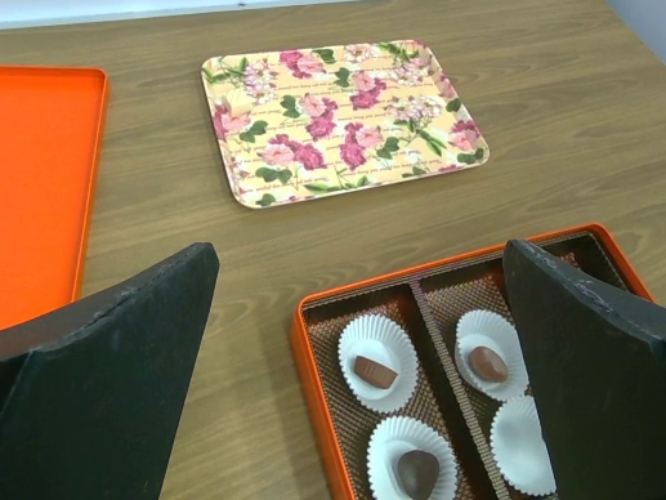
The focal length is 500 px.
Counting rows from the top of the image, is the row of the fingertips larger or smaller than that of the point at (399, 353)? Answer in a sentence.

The row number is smaller for the fingertips.

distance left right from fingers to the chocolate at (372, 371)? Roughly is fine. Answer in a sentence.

Seen from the wrist camera, the chocolate at (372, 371) is offset from the fingertips by 1 cm to the right.

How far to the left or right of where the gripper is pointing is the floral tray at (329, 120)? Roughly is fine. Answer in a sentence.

For the fingers to line up with the floral tray at (329, 120), the hand should shift 4 cm to the left.

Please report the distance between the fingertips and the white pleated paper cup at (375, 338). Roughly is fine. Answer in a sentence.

The distance separating the white pleated paper cup at (375, 338) from the fingertips is 30 cm.

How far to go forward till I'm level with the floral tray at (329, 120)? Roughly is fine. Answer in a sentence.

The gripper's remaining advance to be level with the floral tray at (329, 120) is 35 cm.

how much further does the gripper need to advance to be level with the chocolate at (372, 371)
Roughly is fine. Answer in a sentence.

The fingertips would draw level with the chocolate at (372, 371) after a forward move of 7 cm.

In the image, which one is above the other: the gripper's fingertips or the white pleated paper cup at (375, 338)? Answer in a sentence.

In the image, the gripper's fingertips are above the white pleated paper cup at (375, 338).

